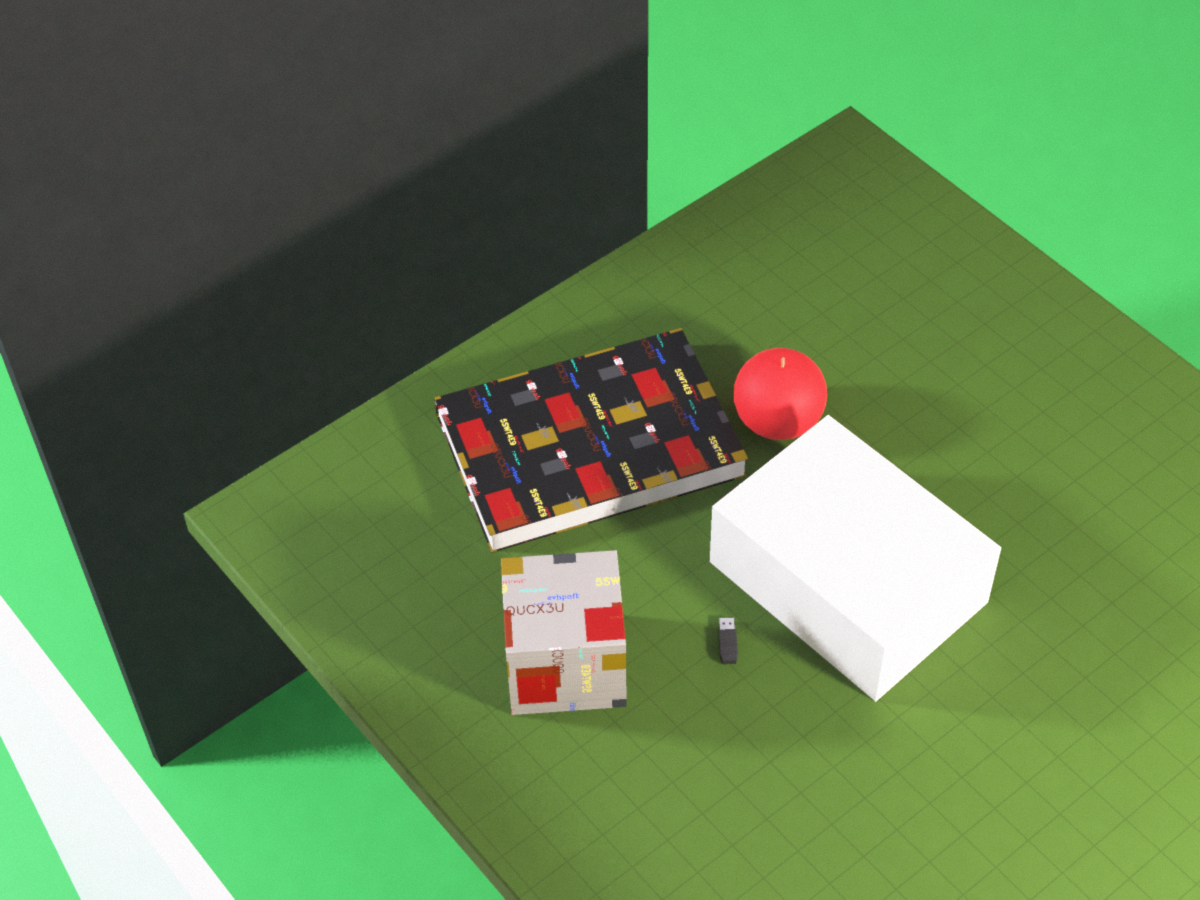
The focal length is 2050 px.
Going straight from the box at pixel <564, 632> to the book at pixel <589, 439> covers 0.25 meters.
The point at <207, 160> is at a depth of 1.99 meters.
The box at pixel <564, 632> is at a depth of 1.57 meters.
Along the camera's viewing axis, the plug at pixel <727, 641> is 1.67 meters out.
The point at <596, 683> and the plug at pixel <727, 641> are 0.12 meters apart.
